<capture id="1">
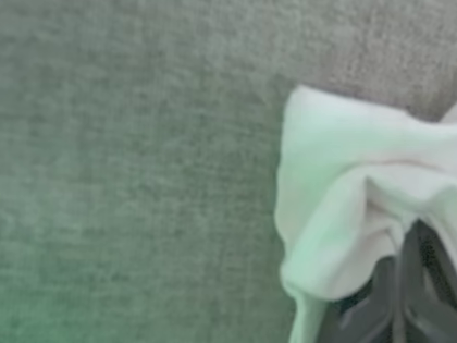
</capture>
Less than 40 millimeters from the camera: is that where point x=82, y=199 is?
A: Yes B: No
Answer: B
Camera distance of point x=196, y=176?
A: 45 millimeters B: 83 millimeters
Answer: B
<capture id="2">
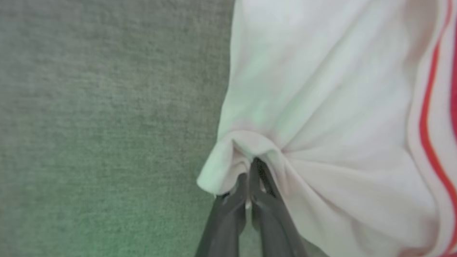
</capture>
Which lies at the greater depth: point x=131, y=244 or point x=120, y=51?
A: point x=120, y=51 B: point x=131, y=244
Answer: B
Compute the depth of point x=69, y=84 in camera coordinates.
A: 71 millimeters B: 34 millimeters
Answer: A
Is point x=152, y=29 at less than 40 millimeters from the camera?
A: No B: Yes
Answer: A
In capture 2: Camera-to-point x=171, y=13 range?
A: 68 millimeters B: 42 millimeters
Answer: A
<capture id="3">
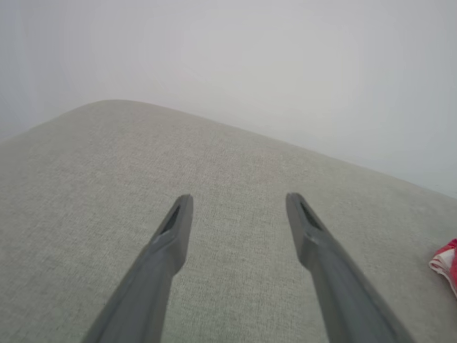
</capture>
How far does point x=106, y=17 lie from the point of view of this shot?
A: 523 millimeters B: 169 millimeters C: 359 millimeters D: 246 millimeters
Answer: A
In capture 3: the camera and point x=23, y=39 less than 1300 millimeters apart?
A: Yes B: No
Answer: A
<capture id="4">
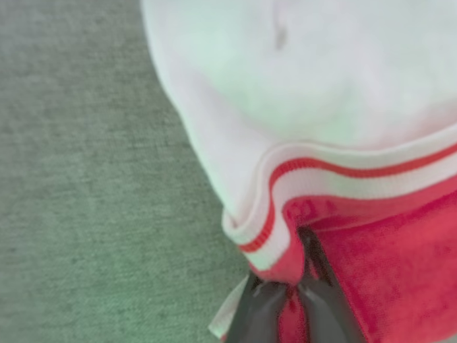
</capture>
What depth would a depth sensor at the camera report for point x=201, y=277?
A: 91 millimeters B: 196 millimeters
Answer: A
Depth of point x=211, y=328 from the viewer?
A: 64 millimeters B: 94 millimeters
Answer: B
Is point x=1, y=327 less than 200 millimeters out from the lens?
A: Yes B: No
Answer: A
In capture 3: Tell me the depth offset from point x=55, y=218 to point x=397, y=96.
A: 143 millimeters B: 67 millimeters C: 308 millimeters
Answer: C
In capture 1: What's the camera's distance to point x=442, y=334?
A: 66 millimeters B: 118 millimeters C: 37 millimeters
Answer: A
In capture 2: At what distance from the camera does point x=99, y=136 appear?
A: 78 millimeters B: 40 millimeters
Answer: A
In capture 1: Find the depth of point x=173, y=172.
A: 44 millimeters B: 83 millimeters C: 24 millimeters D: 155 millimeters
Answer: B
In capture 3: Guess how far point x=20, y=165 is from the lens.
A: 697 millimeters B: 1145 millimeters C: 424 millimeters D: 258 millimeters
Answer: D
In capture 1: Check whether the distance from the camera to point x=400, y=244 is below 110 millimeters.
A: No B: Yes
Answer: B
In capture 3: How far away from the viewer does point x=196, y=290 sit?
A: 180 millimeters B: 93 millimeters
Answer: A
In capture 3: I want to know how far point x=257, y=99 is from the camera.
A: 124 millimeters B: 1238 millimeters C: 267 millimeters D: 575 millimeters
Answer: D
